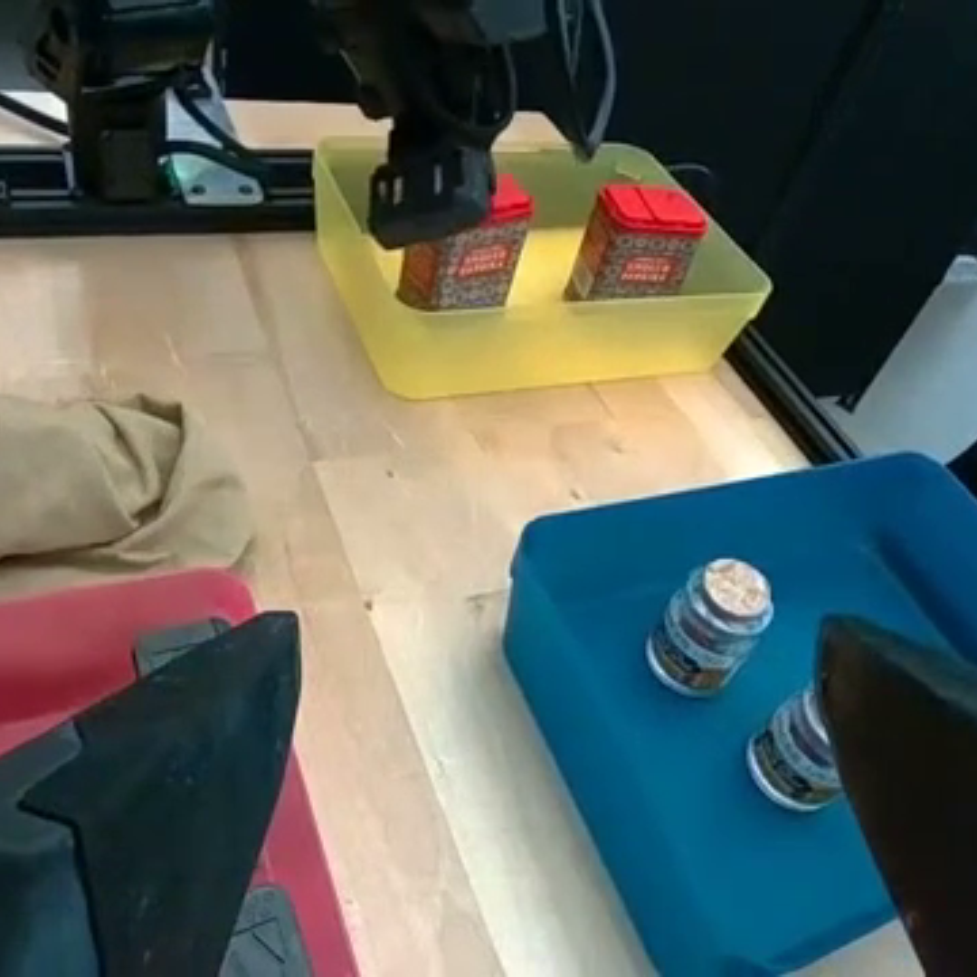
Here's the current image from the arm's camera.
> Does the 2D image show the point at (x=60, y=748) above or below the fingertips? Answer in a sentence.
In the 2D image, the point at (x=60, y=748) is below the fingertips.
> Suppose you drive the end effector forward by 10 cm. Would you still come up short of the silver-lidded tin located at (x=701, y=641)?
yes
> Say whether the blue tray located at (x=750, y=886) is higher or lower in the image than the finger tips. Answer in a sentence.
The blue tray located at (x=750, y=886) is lower in the image.
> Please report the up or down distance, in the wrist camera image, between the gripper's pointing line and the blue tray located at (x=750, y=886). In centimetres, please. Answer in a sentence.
To bring the jaws onto the blue tray vertically in the wrist view, the gripper should travel 21.4 cm down.
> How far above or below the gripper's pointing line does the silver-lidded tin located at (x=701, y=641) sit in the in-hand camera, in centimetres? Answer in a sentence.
On the wrist cam picture, the silver-lidded tin located at (x=701, y=641) is away from where the fingers aim, vertically, by 13.8 cm down.
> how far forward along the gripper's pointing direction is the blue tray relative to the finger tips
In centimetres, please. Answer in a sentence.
Only counting the approach direction, the blue tray is forward of the fingertip plane by 17.6 cm.
